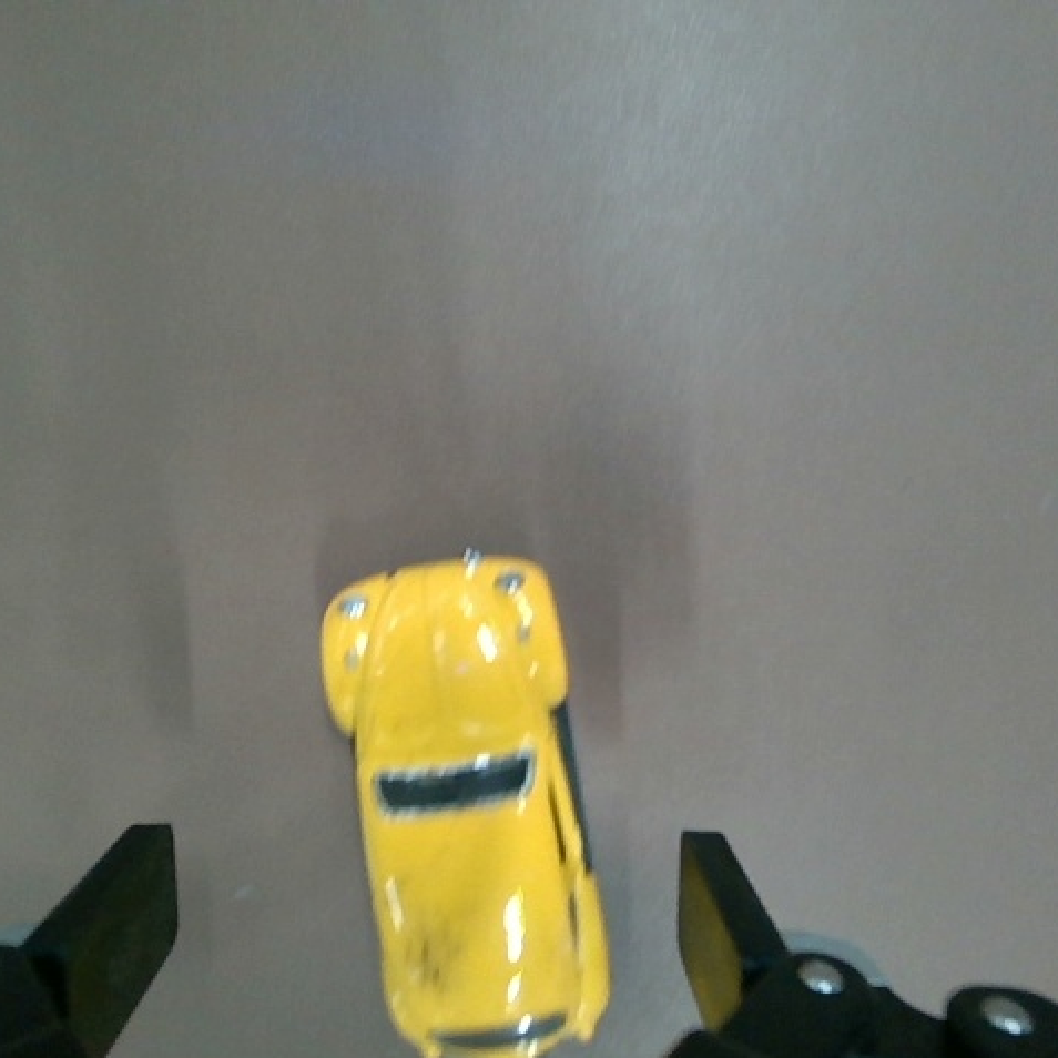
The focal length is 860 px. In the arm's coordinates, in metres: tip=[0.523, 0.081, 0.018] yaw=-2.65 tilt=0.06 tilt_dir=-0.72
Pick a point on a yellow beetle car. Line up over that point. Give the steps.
Yellow beetle car: at (469, 806)
Where the gripper would land: (434, 848)
Gap right in the picture ≈ 0.007 m
Gap up in the picture ≈ 0.013 m
Picture right, in the arm's axes = (cos(yaw), sin(yaw)) = (cos(-2.65), sin(-2.65)) = (-0.882, -0.472)
Picture up, in the arm's axes = (-sin(yaw), cos(yaw)) = (0.472, -0.882)
Move = gap right * picture right + gap up * picture up = 0.007 * (-0.882, -0.472) + 0.013 * (0.472, -0.882) = (0.000, -0.015) m
Goal = tip + move = (0.523, 0.081) + (0.000, -0.015) = (0.523, 0.066) m
Length of the move = sqrt(0.000^2 + (-0.015)^2) = 0.015 m
Lined up already (within 0.02 m)? 0.015 < 0.02, so yes
